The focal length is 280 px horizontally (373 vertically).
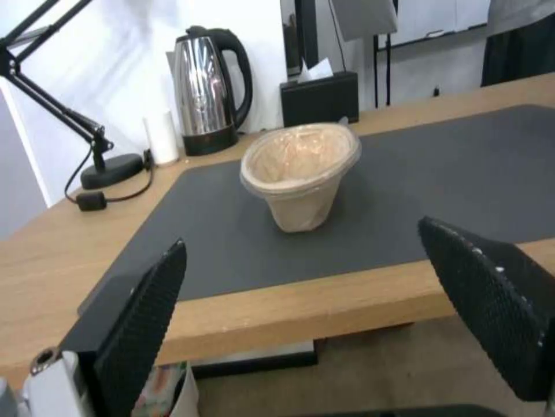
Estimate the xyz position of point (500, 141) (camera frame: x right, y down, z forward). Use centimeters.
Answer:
(39.8, -9.8, 50.2)

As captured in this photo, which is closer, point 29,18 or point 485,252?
point 485,252

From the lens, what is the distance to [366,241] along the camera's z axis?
1.031 feet

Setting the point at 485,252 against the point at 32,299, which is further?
the point at 32,299

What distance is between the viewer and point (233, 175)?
58.3 centimetres

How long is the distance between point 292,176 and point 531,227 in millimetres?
285

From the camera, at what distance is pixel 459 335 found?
127.6 centimetres

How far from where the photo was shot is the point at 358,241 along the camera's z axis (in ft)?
1.038

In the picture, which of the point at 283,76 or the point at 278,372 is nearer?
the point at 283,76

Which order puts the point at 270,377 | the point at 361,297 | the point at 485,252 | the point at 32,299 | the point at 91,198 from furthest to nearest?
the point at 270,377 → the point at 91,198 → the point at 32,299 → the point at 361,297 → the point at 485,252

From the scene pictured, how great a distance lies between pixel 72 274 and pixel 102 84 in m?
0.666

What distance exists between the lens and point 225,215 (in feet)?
1.419

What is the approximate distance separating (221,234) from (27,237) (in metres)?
0.388

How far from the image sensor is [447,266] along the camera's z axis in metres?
0.104

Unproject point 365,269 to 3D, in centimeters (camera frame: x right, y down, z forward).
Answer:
(8.5, 4.1, 27.7)

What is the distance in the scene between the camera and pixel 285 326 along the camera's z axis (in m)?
0.243

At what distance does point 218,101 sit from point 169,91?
225mm

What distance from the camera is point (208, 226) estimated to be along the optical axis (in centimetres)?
41.3

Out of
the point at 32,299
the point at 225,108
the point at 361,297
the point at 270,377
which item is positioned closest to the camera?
the point at 361,297

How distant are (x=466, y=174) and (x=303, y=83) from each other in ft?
1.533

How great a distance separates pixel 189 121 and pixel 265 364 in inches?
34.65

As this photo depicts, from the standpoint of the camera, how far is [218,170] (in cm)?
62.2

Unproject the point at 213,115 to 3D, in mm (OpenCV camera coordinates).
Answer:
(-175, -194, 743)
